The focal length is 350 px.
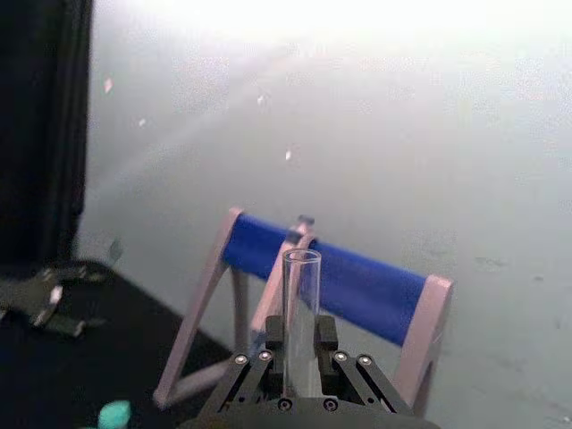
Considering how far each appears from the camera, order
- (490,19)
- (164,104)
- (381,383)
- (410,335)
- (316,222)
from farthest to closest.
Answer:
(164,104), (316,222), (490,19), (410,335), (381,383)

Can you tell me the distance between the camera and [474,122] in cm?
39.9

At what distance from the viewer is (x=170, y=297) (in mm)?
738

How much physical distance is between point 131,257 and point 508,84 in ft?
2.60

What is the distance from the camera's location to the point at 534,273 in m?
0.37

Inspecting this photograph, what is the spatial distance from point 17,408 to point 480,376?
1.772ft

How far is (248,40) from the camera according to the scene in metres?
0.60

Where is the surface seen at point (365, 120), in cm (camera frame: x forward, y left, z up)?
(47.7, -11.0, 12.8)

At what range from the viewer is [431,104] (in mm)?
426

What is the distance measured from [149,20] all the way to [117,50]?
0.14 metres

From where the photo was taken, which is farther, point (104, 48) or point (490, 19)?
point (104, 48)

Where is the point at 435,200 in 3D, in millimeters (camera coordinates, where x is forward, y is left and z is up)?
(425, -184, 17)

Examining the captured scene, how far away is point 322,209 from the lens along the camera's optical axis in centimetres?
52.0

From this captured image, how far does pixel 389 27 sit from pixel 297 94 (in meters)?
0.16

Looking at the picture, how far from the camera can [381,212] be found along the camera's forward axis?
1.529ft

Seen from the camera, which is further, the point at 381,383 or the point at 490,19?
the point at 490,19

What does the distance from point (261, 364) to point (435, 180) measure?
14.31 inches

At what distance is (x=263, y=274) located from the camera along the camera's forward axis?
0.43 meters

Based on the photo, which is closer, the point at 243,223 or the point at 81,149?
the point at 243,223

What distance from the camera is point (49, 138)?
0.90 metres

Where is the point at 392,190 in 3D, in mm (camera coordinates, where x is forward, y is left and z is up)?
(456, -141, 31)

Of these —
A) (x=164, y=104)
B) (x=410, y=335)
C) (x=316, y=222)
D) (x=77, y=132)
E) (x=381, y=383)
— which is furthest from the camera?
(x=77, y=132)

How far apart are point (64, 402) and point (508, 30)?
677 millimetres
